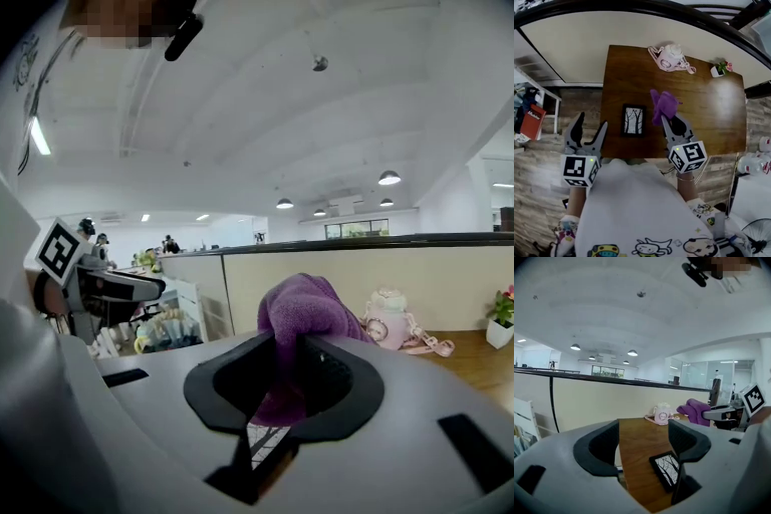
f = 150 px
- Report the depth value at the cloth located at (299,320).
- Estimated at 0.3 ft.
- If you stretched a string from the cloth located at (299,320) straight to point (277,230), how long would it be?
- Somewhere around 19.4 ft.
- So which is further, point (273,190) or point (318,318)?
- Point (273,190) is deeper.
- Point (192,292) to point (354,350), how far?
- 3.1 ft or so.
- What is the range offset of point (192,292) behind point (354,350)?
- Point (192,292) is 2.7 ft farther back.
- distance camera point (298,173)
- It's roughly 13.8 ft from the lens.
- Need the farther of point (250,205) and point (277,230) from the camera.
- Point (277,230) is further away.
